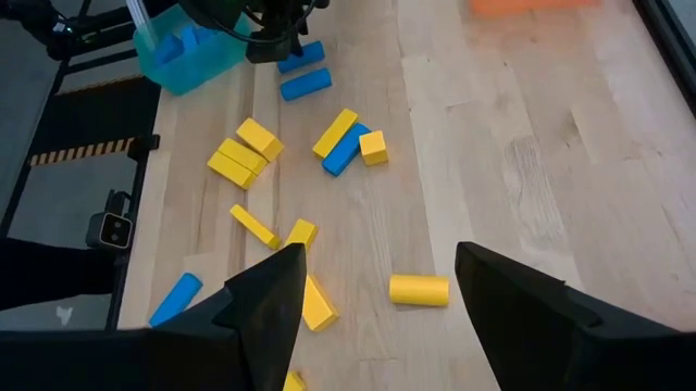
jaw tips to the blue block seen at <344, 151> forward along the gripper's axis:
13.9 inches.
TCP lateral offset to the short yellow block seen at <252, 131>:
5.7 inches to the left.
fingertip-to-blue block seen at <344, 151> lateral offset:
0.7 inches to the left.
the short yellow block seen at <252, 131> along-axis offset from the gripper tips:
15.5 inches.
